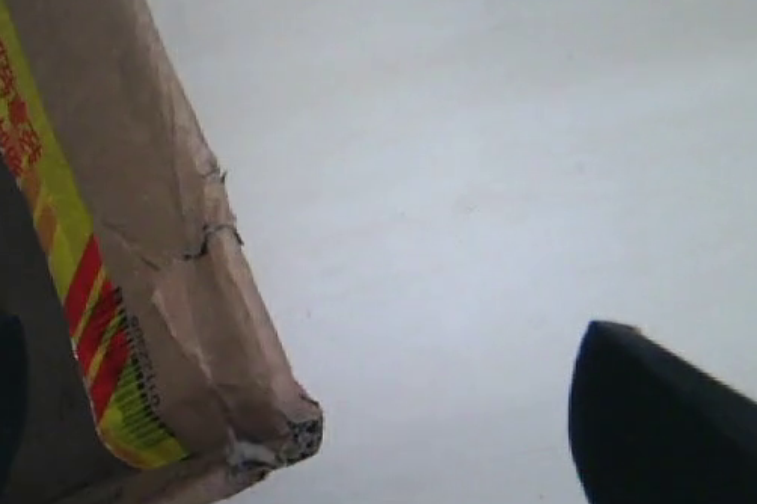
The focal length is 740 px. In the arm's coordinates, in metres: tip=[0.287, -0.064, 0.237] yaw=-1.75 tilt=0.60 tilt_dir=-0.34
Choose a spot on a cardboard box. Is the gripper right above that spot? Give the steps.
Cardboard box: at (151, 169)
Going straight down, the gripper lands at: (259, 396)
Offset right in the image ≈ -0.029 m
Offset up in the image ≈ 0.057 m
Image right, in the arm's axes = (cos(yaw), sin(yaw)) = (cos(-1.75), sin(-1.75)) = (-0.178, -0.984)
Image up, in the arm's axes = (-sin(yaw), cos(yaw)) = (0.984, -0.178)
Move = offset right × image right + offset up × image up = -0.029 × (-0.178, -0.984) + 0.057 × (0.984, -0.178) = (0.061, 0.018) m
Target = tip + move = (0.287, -0.064) + (0.061, 0.018) = (0.348, -0.046) m
Distance to move = √(0.061² + 0.018²) = 0.064 m
Lined up (within 0.02 m)? 0.064 ≥ 0.02, so no
